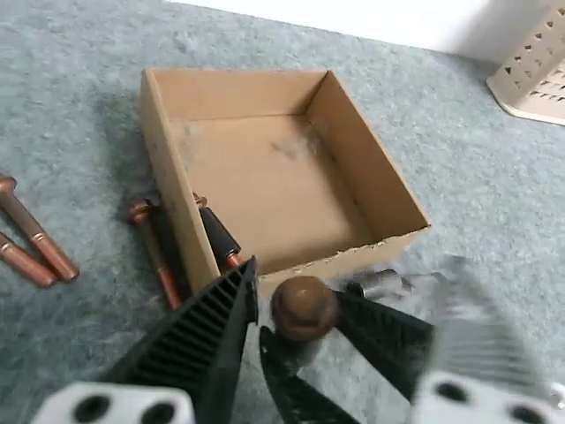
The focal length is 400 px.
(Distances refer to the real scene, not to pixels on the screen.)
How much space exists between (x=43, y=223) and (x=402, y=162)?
30.1cm

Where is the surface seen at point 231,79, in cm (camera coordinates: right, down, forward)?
(-3.9, -10.1, 30.4)

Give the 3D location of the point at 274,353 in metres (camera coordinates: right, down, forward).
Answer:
(-0.003, 0.048, 0.135)

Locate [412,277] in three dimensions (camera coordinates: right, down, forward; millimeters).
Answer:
(99, 50, 307)

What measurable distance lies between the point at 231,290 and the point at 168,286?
127mm

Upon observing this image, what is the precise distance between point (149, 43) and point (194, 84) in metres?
0.103

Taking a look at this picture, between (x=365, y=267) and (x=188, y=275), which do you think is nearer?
(x=188, y=275)

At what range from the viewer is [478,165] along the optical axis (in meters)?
0.429

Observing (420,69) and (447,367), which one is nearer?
(447,367)

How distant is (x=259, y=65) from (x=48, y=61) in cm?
18.2

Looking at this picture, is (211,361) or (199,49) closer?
(211,361)

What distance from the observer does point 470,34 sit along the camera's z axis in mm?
542

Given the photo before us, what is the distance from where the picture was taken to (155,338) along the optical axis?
0.303 feet

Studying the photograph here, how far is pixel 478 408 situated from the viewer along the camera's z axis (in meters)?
0.070

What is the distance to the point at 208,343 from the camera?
97 millimetres

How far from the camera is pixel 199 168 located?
295mm

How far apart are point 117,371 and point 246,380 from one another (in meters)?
0.156

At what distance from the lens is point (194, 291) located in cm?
23.5

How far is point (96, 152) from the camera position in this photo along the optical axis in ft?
0.904

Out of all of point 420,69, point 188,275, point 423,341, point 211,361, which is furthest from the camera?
point 420,69

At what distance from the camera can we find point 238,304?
0.373 feet

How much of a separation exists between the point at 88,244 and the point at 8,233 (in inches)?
1.65

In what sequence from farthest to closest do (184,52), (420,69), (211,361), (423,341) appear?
(420,69), (184,52), (423,341), (211,361)
